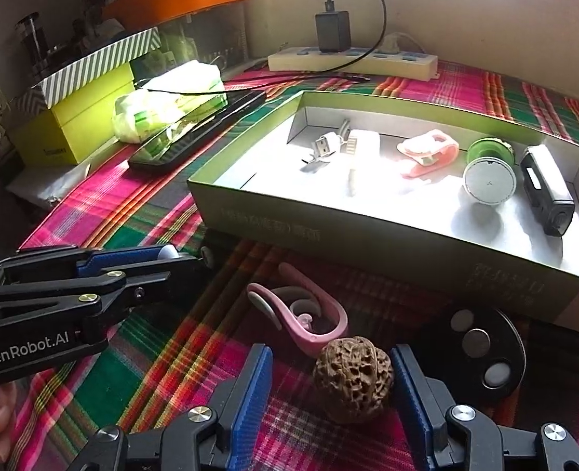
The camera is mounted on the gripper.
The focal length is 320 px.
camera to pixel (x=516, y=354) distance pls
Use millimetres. 86
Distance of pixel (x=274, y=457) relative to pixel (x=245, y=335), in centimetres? 5.8
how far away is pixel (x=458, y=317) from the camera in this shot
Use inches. 4.3
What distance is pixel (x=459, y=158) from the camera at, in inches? 8.3
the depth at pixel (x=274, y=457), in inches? 3.9
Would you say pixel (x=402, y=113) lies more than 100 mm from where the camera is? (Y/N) Y
